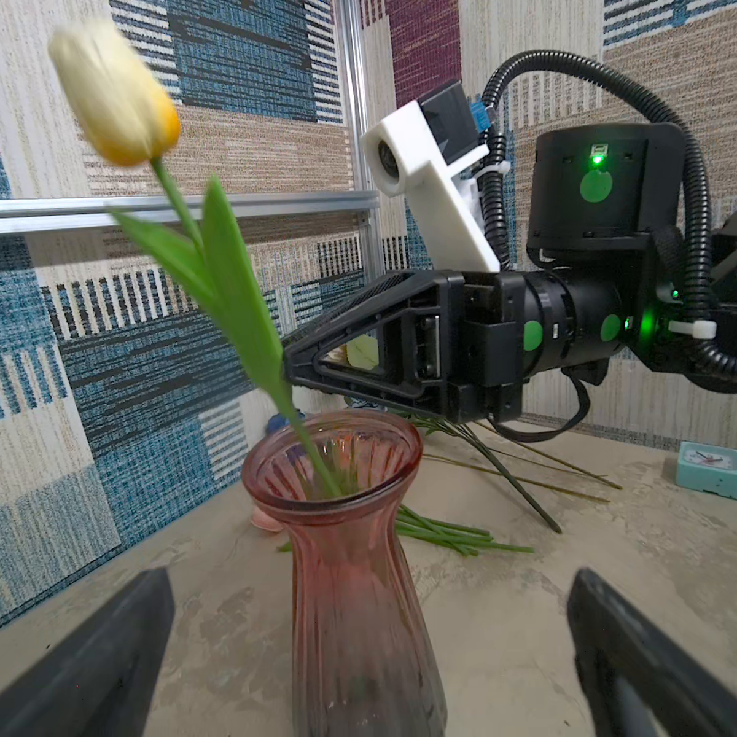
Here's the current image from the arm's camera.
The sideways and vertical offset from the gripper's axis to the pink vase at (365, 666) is 0.002 meters to the right and 0.156 meters down.
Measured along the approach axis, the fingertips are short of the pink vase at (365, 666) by 0.070 meters.
